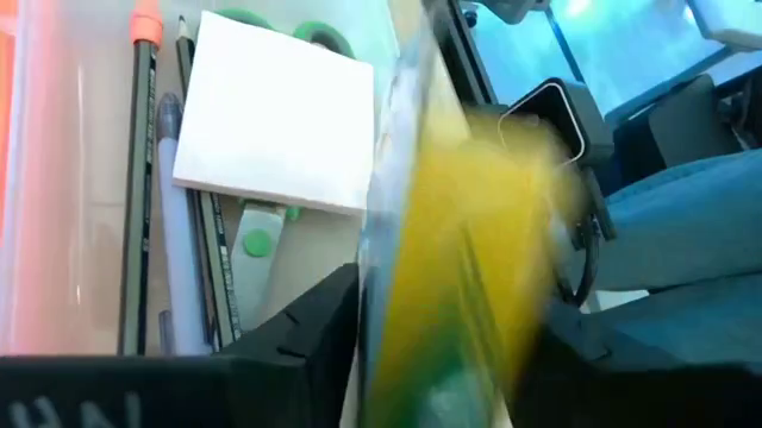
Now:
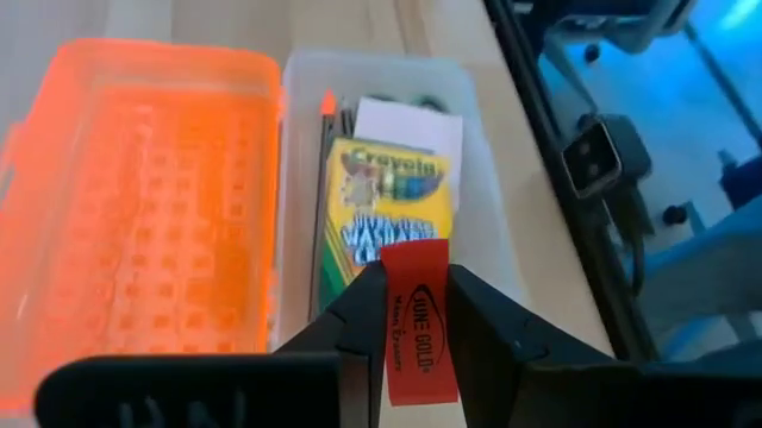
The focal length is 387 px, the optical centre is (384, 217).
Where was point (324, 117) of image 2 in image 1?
[137, 41]
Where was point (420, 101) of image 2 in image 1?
[310, 35]
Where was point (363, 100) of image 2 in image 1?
[207, 18]
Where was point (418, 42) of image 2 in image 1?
out of view
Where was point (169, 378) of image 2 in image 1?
on the gripper
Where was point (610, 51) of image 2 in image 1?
[489, 19]
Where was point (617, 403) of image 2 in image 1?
on the gripper
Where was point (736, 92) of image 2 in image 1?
[580, 72]
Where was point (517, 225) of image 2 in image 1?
hidden
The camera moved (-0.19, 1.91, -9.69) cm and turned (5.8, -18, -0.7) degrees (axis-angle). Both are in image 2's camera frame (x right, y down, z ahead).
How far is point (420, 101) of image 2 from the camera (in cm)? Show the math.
Match in image 1: (310, 35)
Lens distortion: small
Corrected for the turn = (310, 35) rotated by (-5.8, 18, 0.7) degrees = (435, 82)
Parallax in y = 82 - 101 = -19 px
Pixels from centre = 82 - 217 = -135 px
Depth = (focal length * move down - pixels from centre * move ahead) / parallax = (387 * 1.91 - (-135) * (-9.69)) / (-19) = (739.17 - 1308.15) / (-19) = -568.98 / (-19) = 29.9 cm
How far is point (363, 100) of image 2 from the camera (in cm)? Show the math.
Match in image 1: (207, 18)
Lens distortion: small
Corrected for the turn = (207, 18) rotated by (-5.8, 18, 0.7) degrees = (346, 78)
Parallax in y = 78 - 100 = -22 px
Pixels from centre = 78 - 217 = -139 px
Depth = (focal length * move down - pixels from centre * move ahead) / parallax = (387 * 1.91 - (-139) * (-9.69)) / (-22) = (739.17 - 1346.91) / (-22) = -607.74 / (-22) = 27.6 cm
